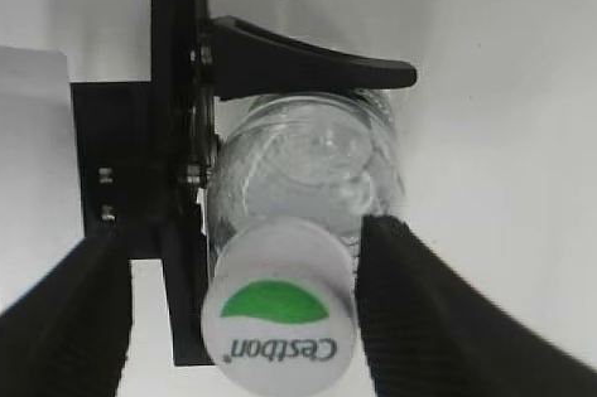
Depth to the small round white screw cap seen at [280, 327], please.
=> 12.4 cm.
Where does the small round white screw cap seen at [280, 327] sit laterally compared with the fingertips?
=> Right 0.7 cm.
